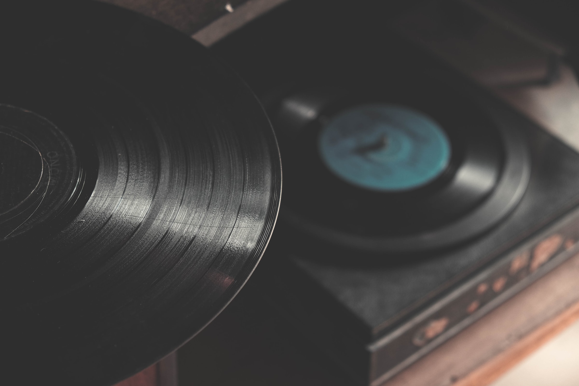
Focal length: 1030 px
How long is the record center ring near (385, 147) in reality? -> Somewhere around 90 mm.
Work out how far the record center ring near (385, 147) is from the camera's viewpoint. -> That's 700 mm.
